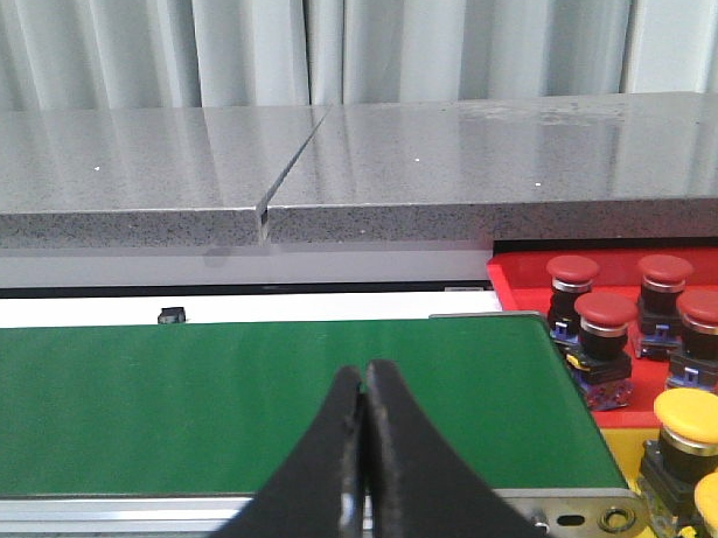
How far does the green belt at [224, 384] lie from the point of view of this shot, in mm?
330 mm
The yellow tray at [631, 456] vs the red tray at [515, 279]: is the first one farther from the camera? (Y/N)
N
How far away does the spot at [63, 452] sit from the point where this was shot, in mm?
287 mm
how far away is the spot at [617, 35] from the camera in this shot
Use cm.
102 cm
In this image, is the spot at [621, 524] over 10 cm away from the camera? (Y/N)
Y
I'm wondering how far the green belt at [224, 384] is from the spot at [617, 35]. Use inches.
39 in
